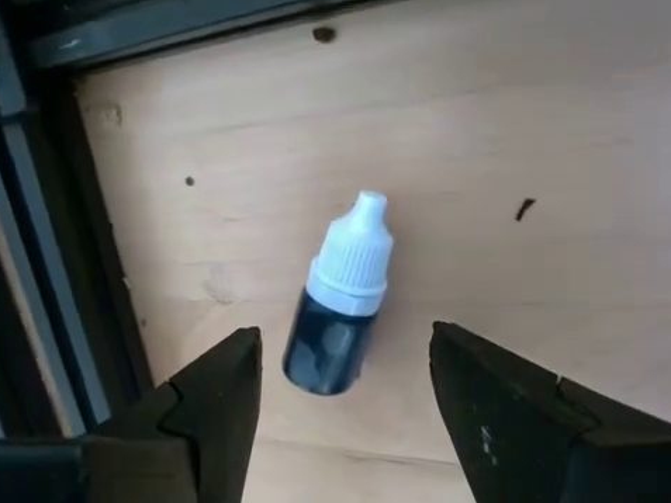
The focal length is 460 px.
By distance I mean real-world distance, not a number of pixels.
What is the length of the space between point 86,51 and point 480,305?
0.344ft

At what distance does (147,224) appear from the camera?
0.127m

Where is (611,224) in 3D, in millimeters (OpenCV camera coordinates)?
(55, -6, 95)

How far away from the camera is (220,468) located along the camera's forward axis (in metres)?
0.070

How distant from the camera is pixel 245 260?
0.402ft

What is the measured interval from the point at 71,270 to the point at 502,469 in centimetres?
11.2

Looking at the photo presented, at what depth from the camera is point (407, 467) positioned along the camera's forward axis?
131 mm

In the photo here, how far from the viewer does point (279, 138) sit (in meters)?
0.108

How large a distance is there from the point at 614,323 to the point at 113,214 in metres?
0.131

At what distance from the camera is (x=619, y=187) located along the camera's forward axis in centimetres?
9.3

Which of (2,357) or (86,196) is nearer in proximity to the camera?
(86,196)

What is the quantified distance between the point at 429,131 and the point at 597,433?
64 millimetres

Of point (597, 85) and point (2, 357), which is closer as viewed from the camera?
point (597, 85)

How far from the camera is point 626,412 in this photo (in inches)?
2.59

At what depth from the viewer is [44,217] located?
0.112 meters

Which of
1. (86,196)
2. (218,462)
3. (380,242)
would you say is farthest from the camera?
(86,196)

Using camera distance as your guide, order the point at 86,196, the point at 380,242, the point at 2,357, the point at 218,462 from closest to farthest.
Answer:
the point at 218,462, the point at 380,242, the point at 86,196, the point at 2,357

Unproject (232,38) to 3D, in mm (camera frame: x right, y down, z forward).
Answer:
(-24, -49, 103)

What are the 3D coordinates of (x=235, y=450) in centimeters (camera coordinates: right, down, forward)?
(-1.8, 3.5, 7.9)

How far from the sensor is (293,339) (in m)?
0.110

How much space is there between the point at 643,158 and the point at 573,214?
0.015 meters

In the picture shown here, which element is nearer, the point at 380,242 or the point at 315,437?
the point at 380,242

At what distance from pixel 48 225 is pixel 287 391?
8.0cm
